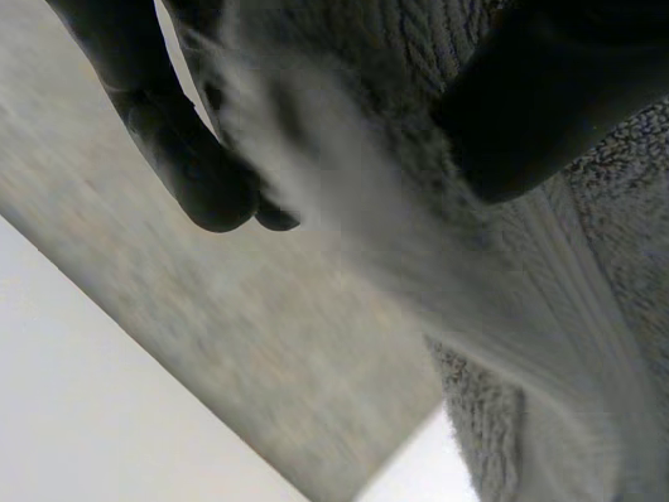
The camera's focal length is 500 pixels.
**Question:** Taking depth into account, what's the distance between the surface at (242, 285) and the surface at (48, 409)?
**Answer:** 257 millimeters

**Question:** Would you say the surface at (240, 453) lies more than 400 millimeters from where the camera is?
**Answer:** yes

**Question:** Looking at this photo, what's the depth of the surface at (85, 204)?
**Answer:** 674 millimeters

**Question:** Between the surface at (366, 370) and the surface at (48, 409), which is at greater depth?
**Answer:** the surface at (366, 370)

